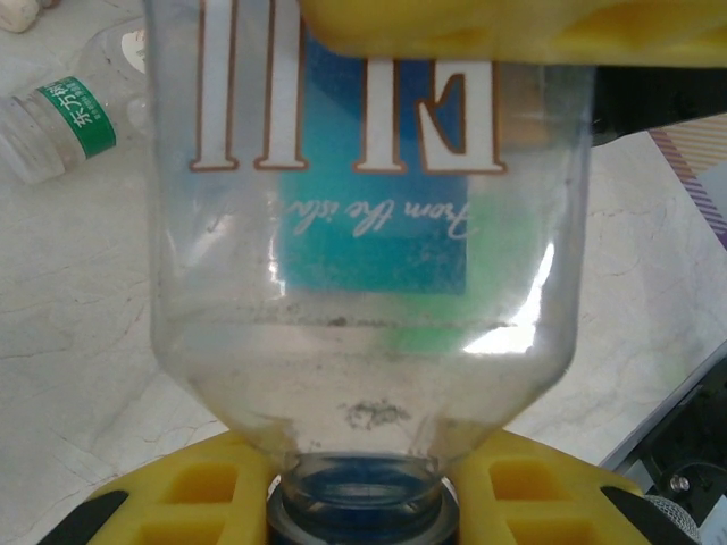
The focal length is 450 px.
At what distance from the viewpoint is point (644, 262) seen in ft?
1.527

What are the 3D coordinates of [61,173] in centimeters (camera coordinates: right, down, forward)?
(-15.7, -5.4, 23.6)

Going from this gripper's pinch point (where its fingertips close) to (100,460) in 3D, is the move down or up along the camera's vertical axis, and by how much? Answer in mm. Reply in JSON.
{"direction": "down", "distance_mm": 54}

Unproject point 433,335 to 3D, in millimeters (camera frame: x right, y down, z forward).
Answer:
(10, 8, 61)

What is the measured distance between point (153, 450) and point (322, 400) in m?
0.201

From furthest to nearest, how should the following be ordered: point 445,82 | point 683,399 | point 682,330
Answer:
1. point 682,330
2. point 683,399
3. point 445,82

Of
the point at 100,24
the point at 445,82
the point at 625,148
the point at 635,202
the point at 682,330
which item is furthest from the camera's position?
the point at 625,148

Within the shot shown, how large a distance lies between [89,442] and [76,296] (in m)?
0.075

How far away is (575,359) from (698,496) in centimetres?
14.5

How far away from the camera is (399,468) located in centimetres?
6.3

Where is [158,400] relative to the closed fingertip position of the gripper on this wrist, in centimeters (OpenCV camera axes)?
(-10.5, 3.1, 13.9)

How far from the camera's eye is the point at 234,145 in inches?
2.39

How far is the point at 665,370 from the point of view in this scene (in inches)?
16.25

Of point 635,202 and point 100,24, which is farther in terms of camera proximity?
point 635,202

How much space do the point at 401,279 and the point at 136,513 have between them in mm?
46

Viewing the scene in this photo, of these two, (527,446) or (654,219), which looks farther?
(654,219)

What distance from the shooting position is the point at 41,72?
0.271 m

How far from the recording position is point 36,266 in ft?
0.760

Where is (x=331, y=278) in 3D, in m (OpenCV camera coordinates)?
(-0.003, 0.001, 0.060)

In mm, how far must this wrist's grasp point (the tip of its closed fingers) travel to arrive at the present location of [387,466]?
31

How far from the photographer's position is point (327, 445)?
0.063m

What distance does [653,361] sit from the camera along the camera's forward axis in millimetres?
411

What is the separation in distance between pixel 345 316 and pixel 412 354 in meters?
0.011

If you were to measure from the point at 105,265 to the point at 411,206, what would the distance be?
237mm

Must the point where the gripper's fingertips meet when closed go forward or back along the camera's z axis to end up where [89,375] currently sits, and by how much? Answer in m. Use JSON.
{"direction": "forward", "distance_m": 0.131}

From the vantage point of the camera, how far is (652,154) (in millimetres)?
565

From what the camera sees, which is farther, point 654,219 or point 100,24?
point 654,219
